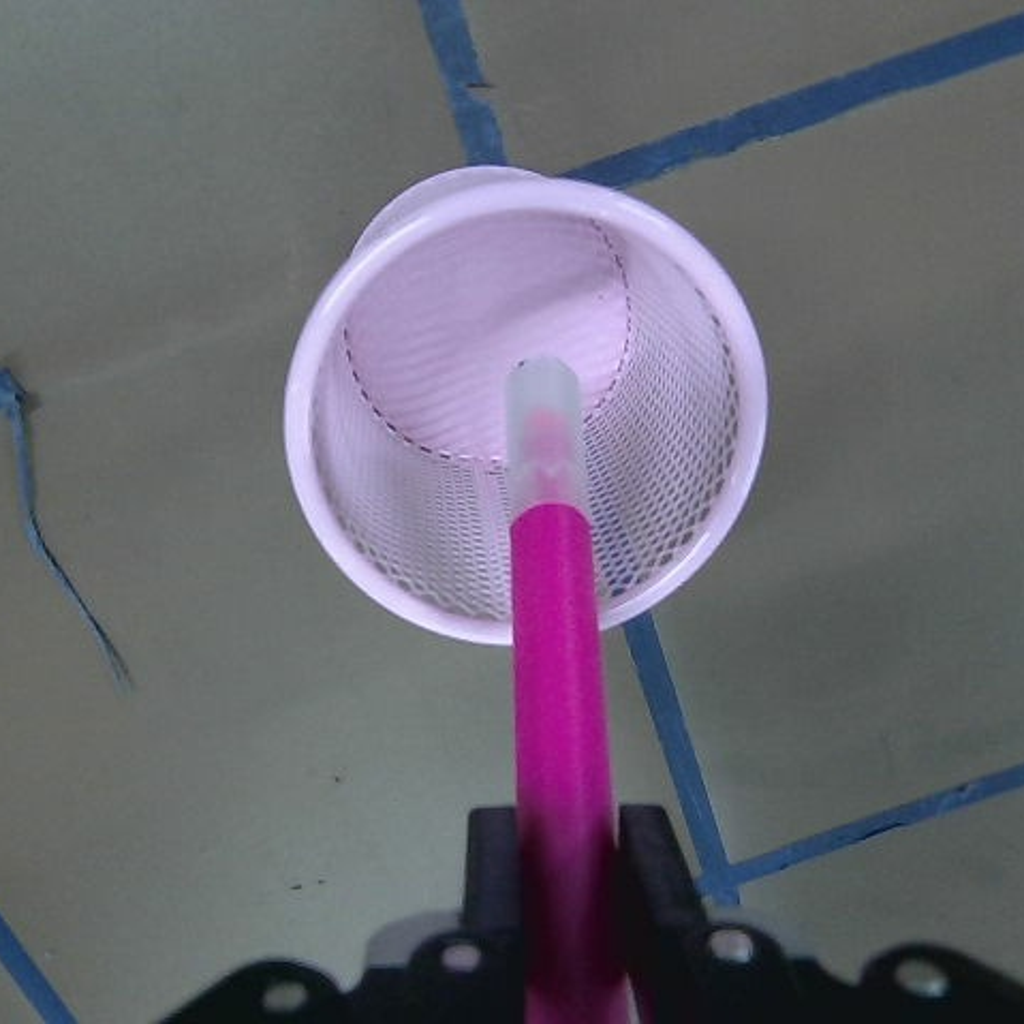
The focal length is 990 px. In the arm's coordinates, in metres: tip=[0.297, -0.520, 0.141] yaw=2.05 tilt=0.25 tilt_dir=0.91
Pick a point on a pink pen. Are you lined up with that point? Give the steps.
Pink pen: pixel (578, 986)
Spot straight below the gripper: (567, 868)
Error right in the image ≈ -0.003 m
Error up in the image ≈ -0.002 m
Image right, in the arm's axes = (cos(yaw), sin(yaw)) = (cos(2.05), sin(2.05)) = (-0.461, 0.887)
Image up, in the arm's axes = (-sin(yaw), cos(yaw)) = (-0.887, -0.461)
Move = error right × image right + error up × image up = -0.003 × (-0.461, 0.887) + (-0.002) × (-0.887, -0.461) = (0.003, -0.002) m
New position = tip + move = (0.297, -0.520) + (0.003, -0.002) = (0.300, -0.522) m
Distance to move = √(0.003² + (-0.002)²) = 0.004 m
Lined up (within 0.02 m)? 0.004 < 0.02, so yes
